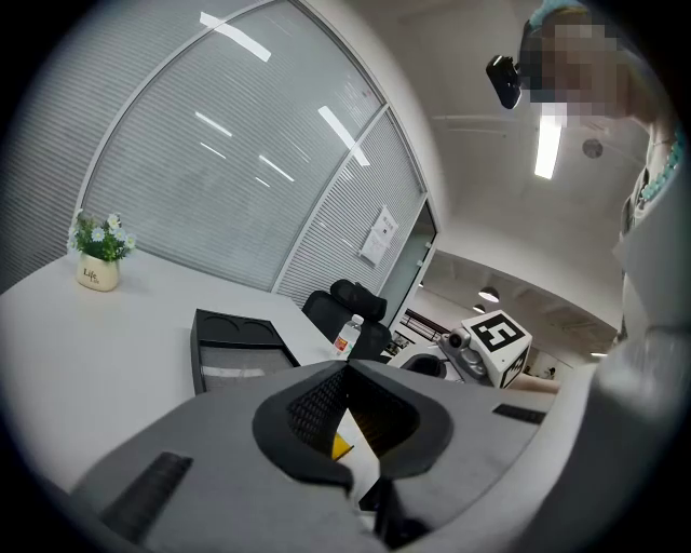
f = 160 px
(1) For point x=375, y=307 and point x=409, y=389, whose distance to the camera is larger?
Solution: point x=375, y=307
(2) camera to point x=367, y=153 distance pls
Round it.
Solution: 103 cm
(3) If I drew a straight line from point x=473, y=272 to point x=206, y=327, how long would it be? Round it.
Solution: 492 cm
